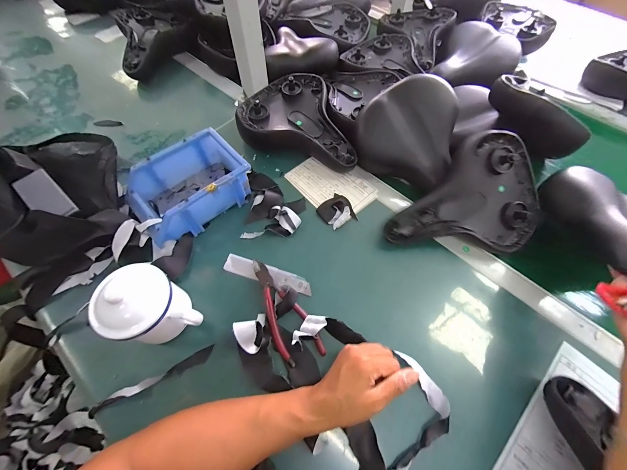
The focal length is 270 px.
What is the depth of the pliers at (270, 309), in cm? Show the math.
Opposite edges: (253, 260), (324, 355)
Real span across the line of sight ≈ 16.5 cm
Apparent span = √((324 − 253)² + (355 − 260)²) = 119 px
Distance from the camera = focal length × real span / apparent span = 270 × 16.5 / 119 = 37.4 cm
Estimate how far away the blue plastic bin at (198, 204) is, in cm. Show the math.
Opposite edges: (137, 218), (241, 155)
Real span across the line of sight ≈ 19.5 cm
Apparent span = √((241 − 137)² + (218 − 155)²) = 122 px
Distance from the camera = focal length × real span / apparent span = 270 × 19.5 / 122 = 43.2 cm
